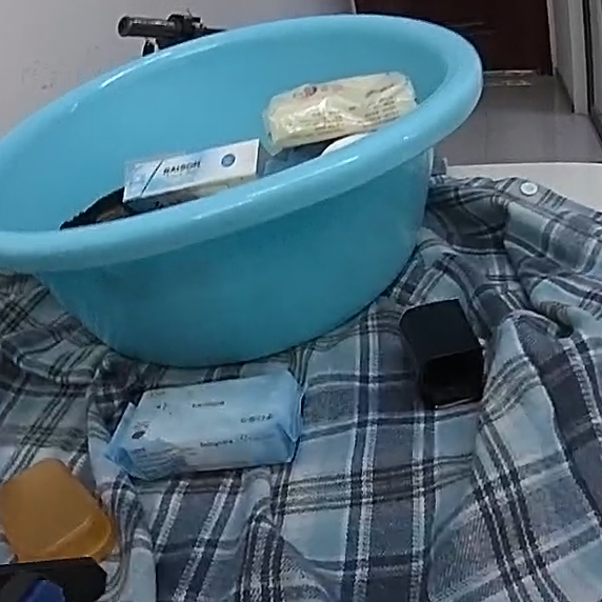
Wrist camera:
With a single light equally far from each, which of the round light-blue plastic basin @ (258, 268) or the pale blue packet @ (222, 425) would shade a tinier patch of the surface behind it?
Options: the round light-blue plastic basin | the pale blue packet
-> the pale blue packet
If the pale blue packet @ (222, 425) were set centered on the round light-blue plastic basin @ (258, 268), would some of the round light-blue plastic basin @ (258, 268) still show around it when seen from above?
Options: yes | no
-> yes
